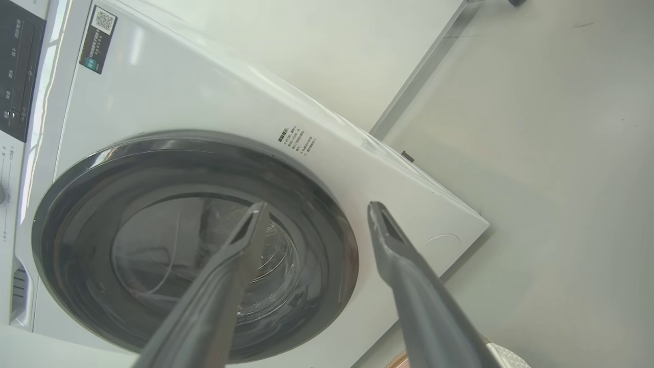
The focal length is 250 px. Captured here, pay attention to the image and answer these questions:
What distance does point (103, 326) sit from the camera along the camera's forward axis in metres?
0.440

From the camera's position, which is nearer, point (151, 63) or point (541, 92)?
point (151, 63)

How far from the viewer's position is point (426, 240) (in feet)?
1.668

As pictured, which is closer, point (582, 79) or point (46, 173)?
point (46, 173)

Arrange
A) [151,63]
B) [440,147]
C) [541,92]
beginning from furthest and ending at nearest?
[440,147] → [541,92] → [151,63]

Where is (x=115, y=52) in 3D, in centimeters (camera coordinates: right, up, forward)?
(-24.4, 17.3, 27.8)

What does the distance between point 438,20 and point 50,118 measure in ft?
3.517

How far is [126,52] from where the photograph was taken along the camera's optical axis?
28.0 centimetres

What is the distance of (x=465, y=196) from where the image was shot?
64.4 cm

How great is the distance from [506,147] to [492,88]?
22.6cm

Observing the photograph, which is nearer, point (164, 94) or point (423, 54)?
point (164, 94)

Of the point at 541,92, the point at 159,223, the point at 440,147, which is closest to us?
the point at 159,223

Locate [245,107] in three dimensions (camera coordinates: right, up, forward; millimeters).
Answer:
(-108, 126, 332)

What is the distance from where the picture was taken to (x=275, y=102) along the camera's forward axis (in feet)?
1.104

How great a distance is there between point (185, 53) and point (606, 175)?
0.663 metres

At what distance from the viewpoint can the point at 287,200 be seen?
0.391 m

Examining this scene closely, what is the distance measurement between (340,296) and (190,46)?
45.5 centimetres

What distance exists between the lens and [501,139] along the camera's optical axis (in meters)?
0.613

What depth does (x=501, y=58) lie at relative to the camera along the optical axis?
0.712 m

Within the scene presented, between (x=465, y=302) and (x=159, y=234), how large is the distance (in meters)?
0.618

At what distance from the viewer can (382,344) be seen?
26.14 inches

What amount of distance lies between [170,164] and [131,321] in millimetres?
354

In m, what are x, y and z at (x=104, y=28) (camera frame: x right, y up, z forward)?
(-0.249, 0.195, 0.265)
